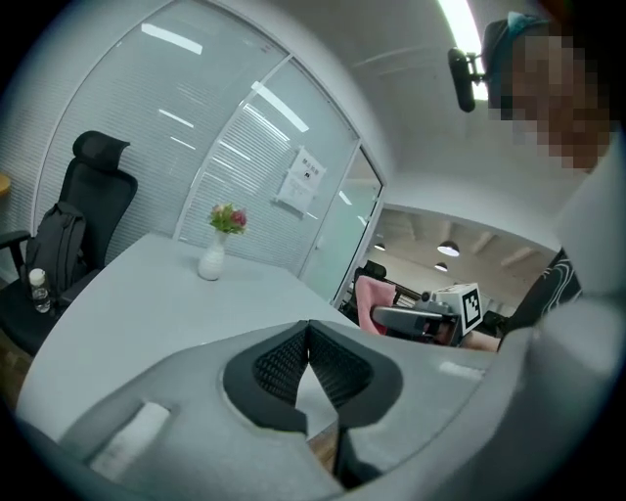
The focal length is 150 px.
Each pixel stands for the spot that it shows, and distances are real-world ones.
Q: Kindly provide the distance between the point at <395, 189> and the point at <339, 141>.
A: 1501 mm.
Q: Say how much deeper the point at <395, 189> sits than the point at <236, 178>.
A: 1415 mm.
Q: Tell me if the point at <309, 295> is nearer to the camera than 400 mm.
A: No.
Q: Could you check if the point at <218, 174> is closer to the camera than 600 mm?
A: No.
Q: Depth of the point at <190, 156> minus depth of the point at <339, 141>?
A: -727 mm.
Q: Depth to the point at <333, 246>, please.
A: 1914 mm.
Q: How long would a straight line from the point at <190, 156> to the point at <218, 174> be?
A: 219 mm.
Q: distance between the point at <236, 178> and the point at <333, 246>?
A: 1372 mm.
